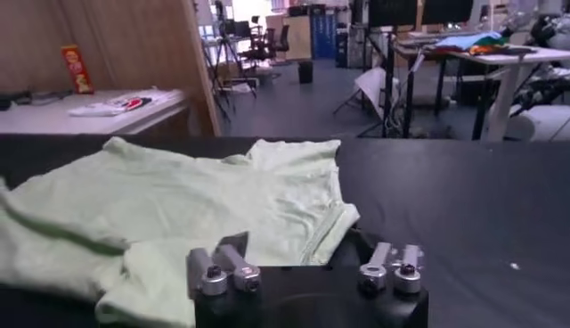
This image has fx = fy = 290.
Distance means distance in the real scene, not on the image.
Question: how far away is pixel x=470, y=87 from pixel x=299, y=159
Answer: 3.581m

Question: how far away is pixel x=79, y=98 from pixel x=151, y=146
Answer: 0.875m

Question: how far away is pixel x=223, y=214 from pixel x=186, y=182
Answer: 0.121m

Question: From where the camera sits, does pixel x=470, y=87 lie nearer than pixel x=79, y=98? True or false?
Answer: false

Question: Estimate depth: pixel x=511, y=222.
Answer: 0.330m

Question: Estimate depth: pixel x=223, y=214.
Answer: 0.386m

Question: Checking: how far is pixel x=299, y=159 from my camera right now?
Answer: 0.514m

